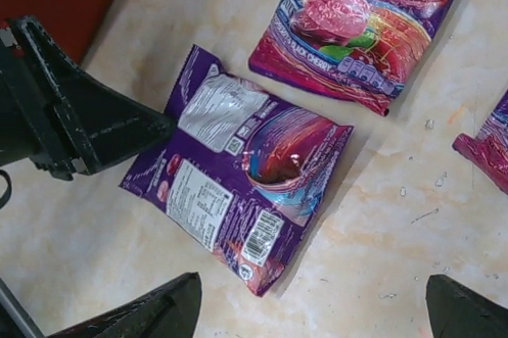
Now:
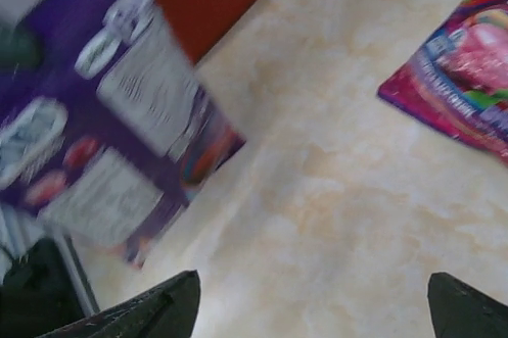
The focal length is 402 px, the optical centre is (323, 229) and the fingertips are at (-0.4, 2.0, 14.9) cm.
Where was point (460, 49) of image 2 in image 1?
[307, 6]
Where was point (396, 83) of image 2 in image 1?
[261, 52]
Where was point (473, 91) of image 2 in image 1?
[327, 45]
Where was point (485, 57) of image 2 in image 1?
[330, 9]
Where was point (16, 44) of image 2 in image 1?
out of view
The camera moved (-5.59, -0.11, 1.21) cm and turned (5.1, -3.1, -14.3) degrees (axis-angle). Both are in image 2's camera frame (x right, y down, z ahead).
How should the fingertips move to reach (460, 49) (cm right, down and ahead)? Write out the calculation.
In image 1: (307, 6)
Lens distortion: small
Without the rotation = (307, 6) rotated by (-5.1, 3.1, 14.3) degrees = (378, 55)
Disparity in x = 378 - 460 = -82 px
Pixels from centre = 378 - 323 = 55 px
Depth = (focal length × move right - pixels from centre × move ahead) / disparity = (402 × (-5.59) - 55 × 1.21) / (-82) = (-2247.18 - 66.55) / (-82) = -2313.73 / (-82) = 28.2 cm
Right of the camera = (x - centre x) × depth / focal length = (460 - 323) × 28.2 / 402 = 9.6 cm
Down from the camera = (y - centre y) × depth / focal length = (49 - 229) × 28.2 / 402 = -12.6 cm
From the fingertips = (right, down, depth) - fingertips = (9.6, -12.6, 28.2) - (-0.4, 2.0, 14.9) = (10.0, -14.6, 13.3) cm
Between the fingers? no
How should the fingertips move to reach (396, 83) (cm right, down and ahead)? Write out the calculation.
In image 1: (261, 52)
Lens distortion: small
Without the rotation = (261, 52) rotated by (-5.1, 3.1, 14.3) degrees = (324, 87)
Disparity in x = 324 - 396 = -72 px
Pixels from centre = 324 - 323 = 1 px
Depth = (focal length × move right - pixels from centre × move ahead) / disparity = (402 × (-5.59) - 1 × 1.21) / (-72) = (-2247.18 - 1.21) / (-72) = -2248.39 / (-72) = 31.2 cm
Right of the camera = (x - centre x) × depth / focal length = (396 - 323) × 31.2 / 402 = 5.7 cm
Down from the camera = (y - centre y) × depth / focal length = (83 - 229) × 31.2 / 402 = -11.3 cm
From the fingertips = (right, down, depth) - fingertips = (5.7, -11.3, 31.2) - (-0.4, 2.0, 14.9) = (6.1, -13.3, 16.3) cm
Between the fingers? no
